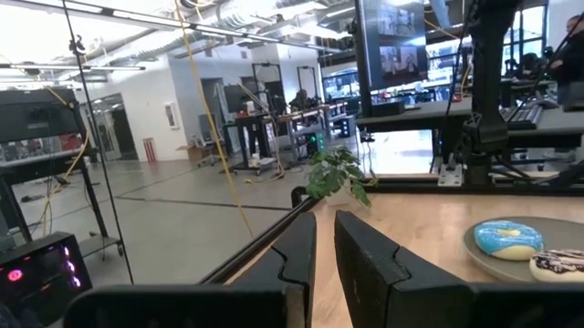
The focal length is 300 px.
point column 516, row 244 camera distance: 0.403 meters
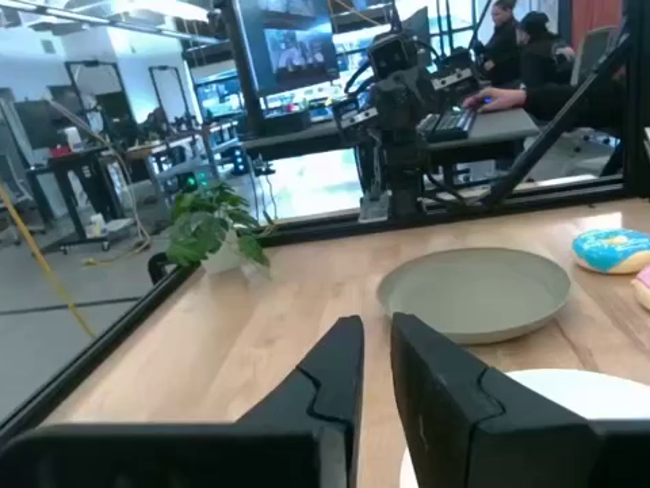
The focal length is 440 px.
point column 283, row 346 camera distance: 0.461 meters
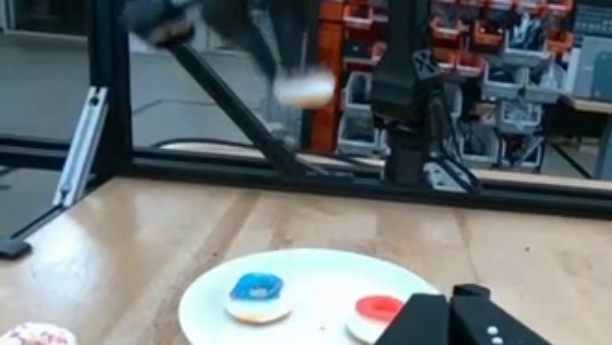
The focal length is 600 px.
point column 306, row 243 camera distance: 0.592 meters
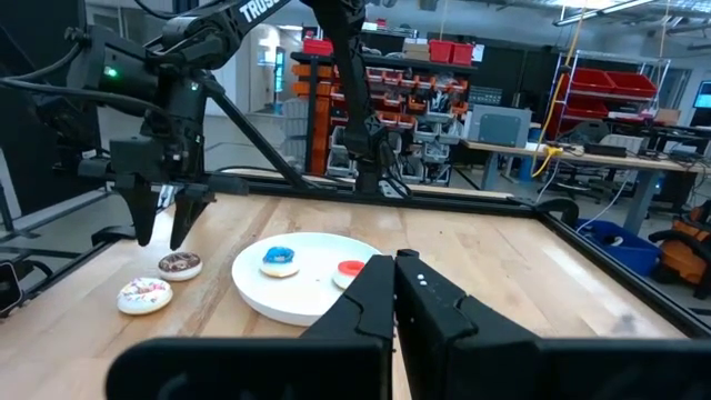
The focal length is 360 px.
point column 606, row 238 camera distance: 2.297 meters
